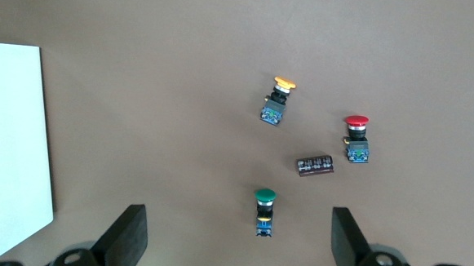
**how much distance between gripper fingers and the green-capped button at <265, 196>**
41.5 centimeters.

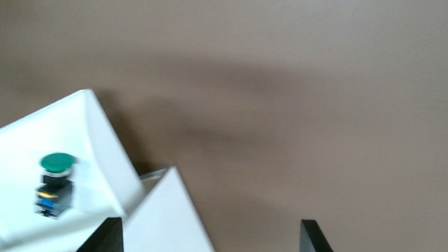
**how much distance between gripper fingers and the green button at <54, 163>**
30.8 centimeters.

